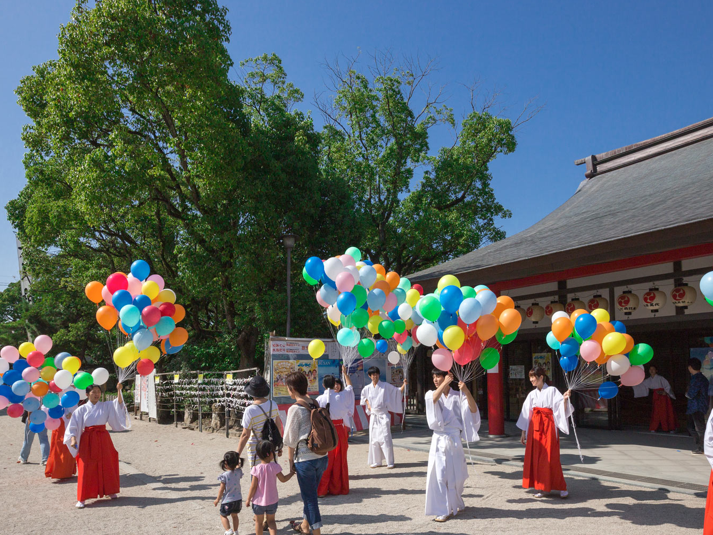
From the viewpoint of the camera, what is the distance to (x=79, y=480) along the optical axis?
6526 mm

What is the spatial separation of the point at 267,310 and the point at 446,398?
9.16 metres

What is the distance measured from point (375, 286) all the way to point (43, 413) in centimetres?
501

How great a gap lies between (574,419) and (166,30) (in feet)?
43.2

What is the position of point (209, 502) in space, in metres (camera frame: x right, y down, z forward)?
(-1.75, 2.81, 6.50)

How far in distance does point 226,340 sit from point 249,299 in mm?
2436

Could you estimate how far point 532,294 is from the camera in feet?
36.6

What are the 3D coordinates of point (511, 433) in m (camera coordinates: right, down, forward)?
(3.25, 3.47, 11.17)

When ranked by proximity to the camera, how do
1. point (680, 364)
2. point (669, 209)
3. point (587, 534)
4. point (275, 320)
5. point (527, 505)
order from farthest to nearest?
point (275, 320), point (680, 364), point (669, 209), point (527, 505), point (587, 534)

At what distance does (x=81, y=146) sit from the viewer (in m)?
14.7

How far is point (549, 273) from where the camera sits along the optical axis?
33.9 ft

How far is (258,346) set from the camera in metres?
17.1

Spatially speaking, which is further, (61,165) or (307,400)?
(61,165)

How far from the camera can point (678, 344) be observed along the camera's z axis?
1049cm

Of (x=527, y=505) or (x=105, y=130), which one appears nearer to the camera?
(x=527, y=505)

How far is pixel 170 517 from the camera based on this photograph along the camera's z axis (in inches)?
233

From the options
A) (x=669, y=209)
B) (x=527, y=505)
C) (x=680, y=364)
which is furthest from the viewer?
(x=680, y=364)

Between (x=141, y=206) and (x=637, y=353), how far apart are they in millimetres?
13522

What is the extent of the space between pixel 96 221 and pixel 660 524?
47.0 feet

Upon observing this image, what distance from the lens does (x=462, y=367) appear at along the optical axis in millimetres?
6618

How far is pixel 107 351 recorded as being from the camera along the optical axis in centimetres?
2344

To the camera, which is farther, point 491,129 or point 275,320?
point 491,129

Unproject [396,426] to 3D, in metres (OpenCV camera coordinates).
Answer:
(0.94, 3.76, 12.75)
